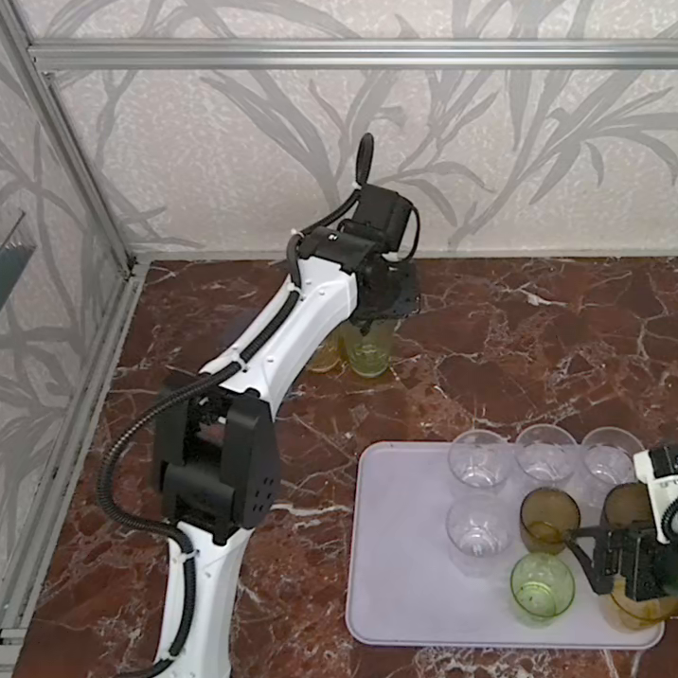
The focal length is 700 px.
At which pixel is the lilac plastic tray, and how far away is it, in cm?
(431, 556), 89.3 cm
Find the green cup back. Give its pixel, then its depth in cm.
(543, 583), 86.2 cm
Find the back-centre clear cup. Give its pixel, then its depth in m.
(546, 454), 0.937 m
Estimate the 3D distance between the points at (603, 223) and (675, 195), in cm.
12.8
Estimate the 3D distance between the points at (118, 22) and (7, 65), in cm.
16.4
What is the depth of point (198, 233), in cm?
124.5
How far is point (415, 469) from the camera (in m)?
0.970
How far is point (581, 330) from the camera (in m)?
1.143
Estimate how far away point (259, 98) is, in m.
1.043
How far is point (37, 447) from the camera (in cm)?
101.9
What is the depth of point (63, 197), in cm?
110.0
